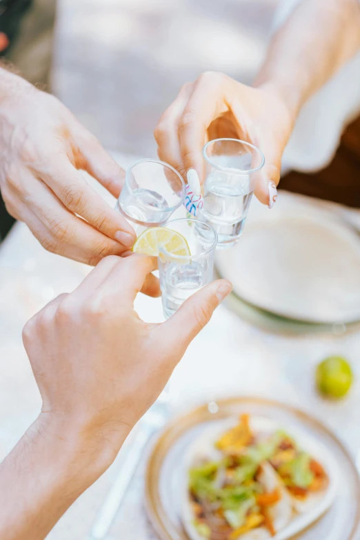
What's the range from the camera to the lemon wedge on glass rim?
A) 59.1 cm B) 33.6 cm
A
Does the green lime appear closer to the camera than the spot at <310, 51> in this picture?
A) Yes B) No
A
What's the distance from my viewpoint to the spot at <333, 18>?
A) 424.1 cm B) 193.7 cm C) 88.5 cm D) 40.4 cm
C
